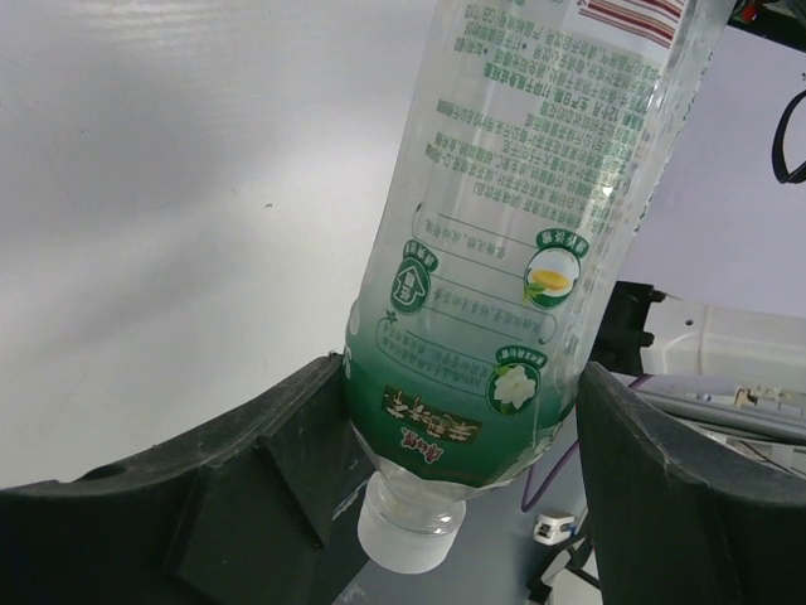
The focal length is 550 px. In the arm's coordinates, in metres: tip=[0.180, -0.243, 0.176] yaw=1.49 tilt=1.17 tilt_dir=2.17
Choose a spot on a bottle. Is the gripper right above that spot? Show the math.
Bottle: at (559, 78)
Going straight down, the gripper lands at: (116, 294)
Gap right in the image ≈ -0.014 m, ignoring height (the point only appears right of the landing spot because of the viewpoint)
Gap up in the image ≈ 0.071 m
Image right, in the arm's axes = (cos(yaw), sin(yaw)) = (cos(1.49), sin(1.49)) = (0.081, 0.997)
Image up, in the arm's axes = (-sin(yaw), cos(yaw)) = (-0.997, 0.081)
Move = gap right · image right + gap up · image up = -0.014 · (0.081, 0.997) + 0.071 · (-0.997, 0.081) = (-0.072, -0.008) m
New position = tip + move = (0.180, -0.243) + (-0.072, -0.008) = (0.108, -0.251) m
Length of the move = √((-0.072)² + (-0.008)²) = 0.072 m
Lined up (within 0.02 m)? 0.072 ≥ 0.02, so no
